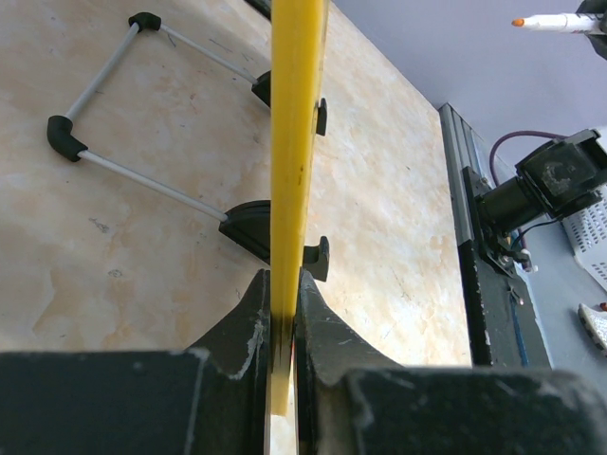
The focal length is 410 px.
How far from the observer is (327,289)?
0.285 meters

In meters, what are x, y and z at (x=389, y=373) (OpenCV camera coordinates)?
(0.007, 0.012, 0.034)

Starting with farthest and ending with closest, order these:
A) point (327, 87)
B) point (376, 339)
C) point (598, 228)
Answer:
point (598, 228) > point (327, 87) > point (376, 339)

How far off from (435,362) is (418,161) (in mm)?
288

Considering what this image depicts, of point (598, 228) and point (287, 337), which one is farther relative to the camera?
point (598, 228)

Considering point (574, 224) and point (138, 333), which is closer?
point (138, 333)

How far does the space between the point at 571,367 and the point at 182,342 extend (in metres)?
0.522

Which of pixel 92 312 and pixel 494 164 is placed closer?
pixel 92 312

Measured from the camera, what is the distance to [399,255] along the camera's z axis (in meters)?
0.380

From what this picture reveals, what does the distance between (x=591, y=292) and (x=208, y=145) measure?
0.804 m

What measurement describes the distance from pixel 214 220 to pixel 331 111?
241mm

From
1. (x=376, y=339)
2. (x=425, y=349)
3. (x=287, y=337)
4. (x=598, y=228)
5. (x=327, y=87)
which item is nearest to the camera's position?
(x=287, y=337)

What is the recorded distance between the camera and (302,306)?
10.4 cm

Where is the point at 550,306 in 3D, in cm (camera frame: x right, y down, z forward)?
(34.3, 11.0, 58.4)

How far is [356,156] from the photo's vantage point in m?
0.421

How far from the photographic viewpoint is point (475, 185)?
1.999 ft

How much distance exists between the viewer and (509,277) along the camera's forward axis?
520mm

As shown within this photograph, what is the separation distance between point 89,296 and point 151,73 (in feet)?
0.556

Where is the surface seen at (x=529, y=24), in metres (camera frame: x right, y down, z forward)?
(0.118, -0.106, 0.218)

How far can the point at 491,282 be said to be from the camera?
48.3cm

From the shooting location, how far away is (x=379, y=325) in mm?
304

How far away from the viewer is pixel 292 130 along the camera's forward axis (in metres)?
0.064

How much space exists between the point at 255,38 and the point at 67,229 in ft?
0.987
